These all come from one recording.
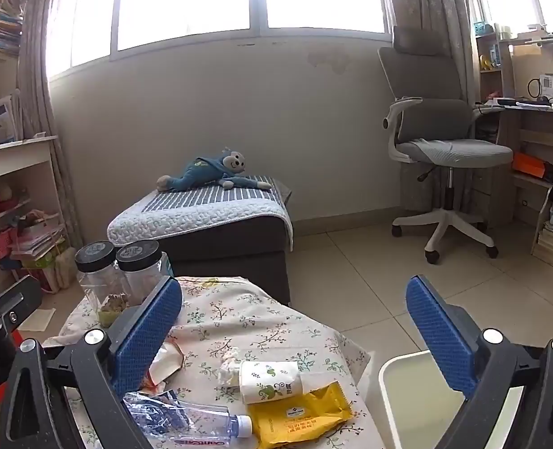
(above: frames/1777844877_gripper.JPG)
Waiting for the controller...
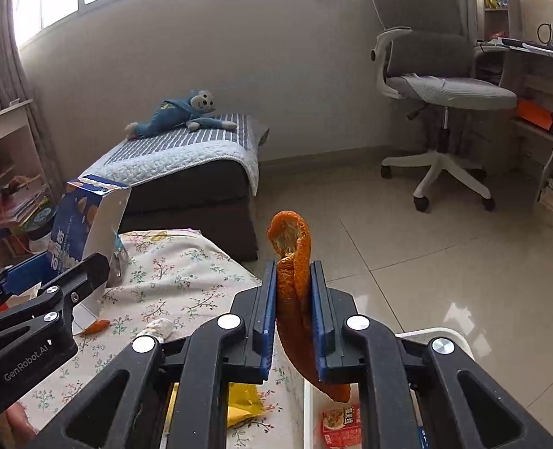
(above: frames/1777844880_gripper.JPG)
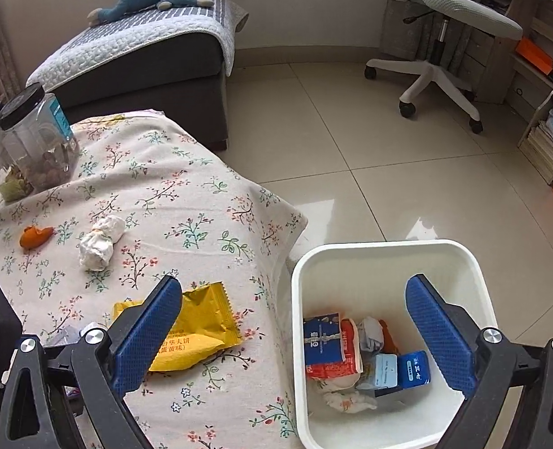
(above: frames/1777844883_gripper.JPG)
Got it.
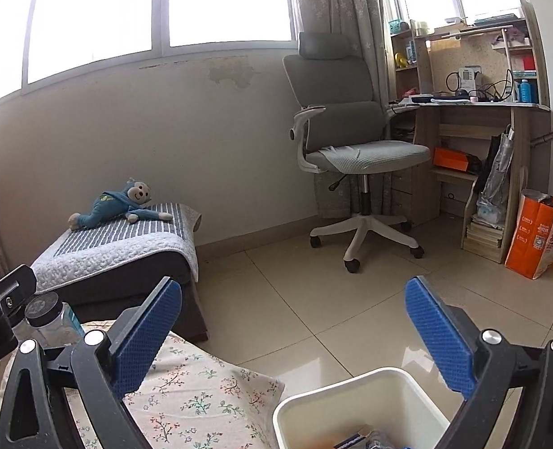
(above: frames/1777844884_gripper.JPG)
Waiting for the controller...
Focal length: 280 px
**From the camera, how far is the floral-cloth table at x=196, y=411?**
34.8cm

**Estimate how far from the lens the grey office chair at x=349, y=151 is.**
102.9cm

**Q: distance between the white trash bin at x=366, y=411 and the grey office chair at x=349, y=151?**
90.0cm

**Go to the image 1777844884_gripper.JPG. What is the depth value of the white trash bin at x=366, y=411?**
38.6cm

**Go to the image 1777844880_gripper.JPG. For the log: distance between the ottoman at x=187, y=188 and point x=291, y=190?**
62.5cm

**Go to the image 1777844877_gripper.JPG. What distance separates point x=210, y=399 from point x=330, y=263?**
90.1cm

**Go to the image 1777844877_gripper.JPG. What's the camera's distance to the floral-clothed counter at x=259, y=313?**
52.6cm

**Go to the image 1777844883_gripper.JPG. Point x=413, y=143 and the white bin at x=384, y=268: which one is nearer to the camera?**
the white bin at x=384, y=268

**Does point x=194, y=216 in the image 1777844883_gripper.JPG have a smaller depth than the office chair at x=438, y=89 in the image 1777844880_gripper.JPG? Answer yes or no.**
yes

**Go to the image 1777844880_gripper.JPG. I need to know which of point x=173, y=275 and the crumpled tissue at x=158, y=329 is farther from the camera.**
point x=173, y=275

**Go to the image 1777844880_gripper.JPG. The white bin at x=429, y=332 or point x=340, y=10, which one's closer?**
the white bin at x=429, y=332

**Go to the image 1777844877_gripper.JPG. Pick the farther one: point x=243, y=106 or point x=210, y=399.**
point x=243, y=106

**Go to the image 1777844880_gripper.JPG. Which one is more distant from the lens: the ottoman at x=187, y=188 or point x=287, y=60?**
point x=287, y=60

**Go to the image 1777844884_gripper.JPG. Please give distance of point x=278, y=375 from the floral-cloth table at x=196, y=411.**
39.4cm

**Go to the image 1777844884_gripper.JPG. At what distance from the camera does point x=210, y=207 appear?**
135.3cm

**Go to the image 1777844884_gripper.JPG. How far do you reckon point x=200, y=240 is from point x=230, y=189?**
30.0cm

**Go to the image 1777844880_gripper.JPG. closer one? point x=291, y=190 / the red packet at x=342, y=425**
the red packet at x=342, y=425

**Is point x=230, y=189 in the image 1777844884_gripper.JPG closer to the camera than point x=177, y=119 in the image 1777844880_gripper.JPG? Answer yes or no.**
no

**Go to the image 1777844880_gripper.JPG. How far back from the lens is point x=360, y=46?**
105.8cm

